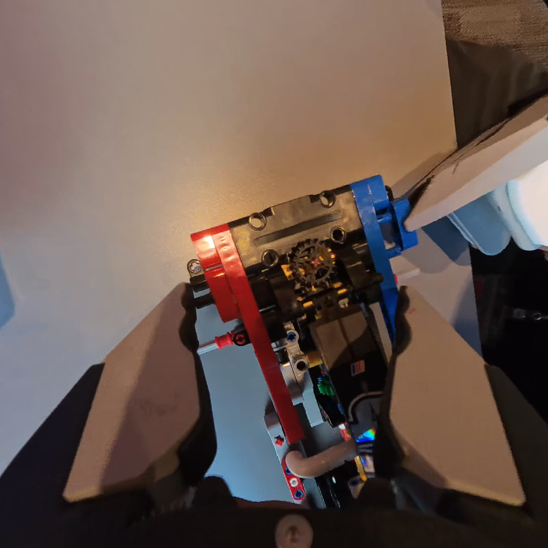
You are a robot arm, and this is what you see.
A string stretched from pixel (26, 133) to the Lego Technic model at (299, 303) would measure 15.6 centimeters.
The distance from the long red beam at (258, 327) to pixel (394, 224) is 8.0 centimeters.
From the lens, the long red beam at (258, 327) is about 13.4 centimeters away.
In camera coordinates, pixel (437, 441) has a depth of 6.2 centimeters.
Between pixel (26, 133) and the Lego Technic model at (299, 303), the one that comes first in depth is the Lego Technic model at (299, 303).
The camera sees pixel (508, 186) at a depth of 14.0 centimeters.
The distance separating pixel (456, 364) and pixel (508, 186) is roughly 10.1 centimeters.
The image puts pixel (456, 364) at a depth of 8.1 centimeters.
